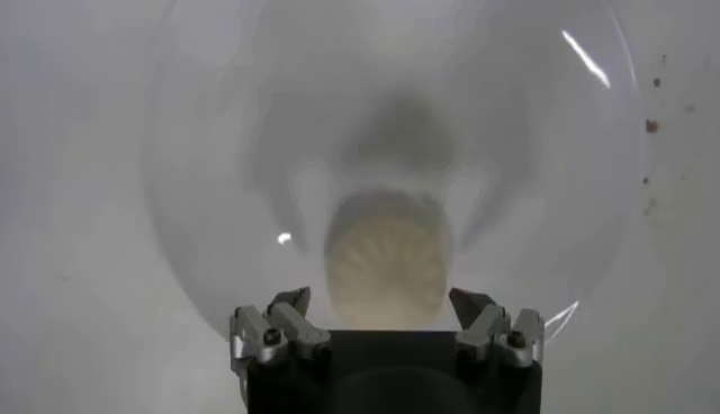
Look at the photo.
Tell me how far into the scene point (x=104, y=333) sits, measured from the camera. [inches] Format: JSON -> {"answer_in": 10.2}
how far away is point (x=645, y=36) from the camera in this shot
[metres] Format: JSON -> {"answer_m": 0.251}
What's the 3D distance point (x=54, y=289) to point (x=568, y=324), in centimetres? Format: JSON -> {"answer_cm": 36.5}
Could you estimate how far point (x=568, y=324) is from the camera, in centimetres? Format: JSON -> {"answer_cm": 27.4}
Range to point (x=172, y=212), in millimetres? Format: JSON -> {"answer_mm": 228}
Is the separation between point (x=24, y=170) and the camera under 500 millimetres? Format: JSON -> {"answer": true}
